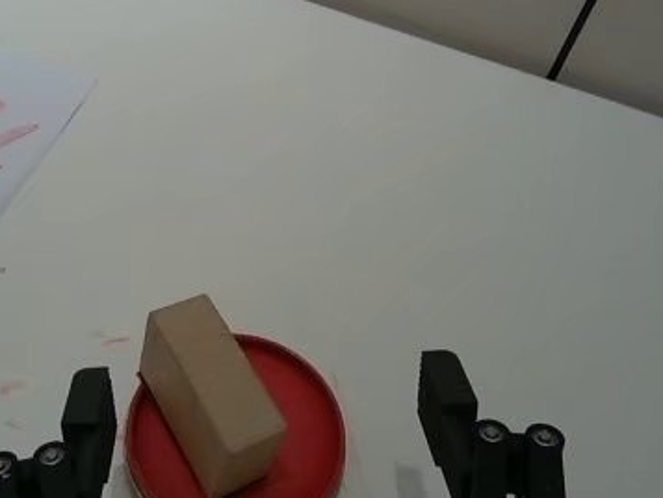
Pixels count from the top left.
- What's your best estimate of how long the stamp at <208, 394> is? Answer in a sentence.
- I'd put the stamp at <208, 394> at 55 millimeters.
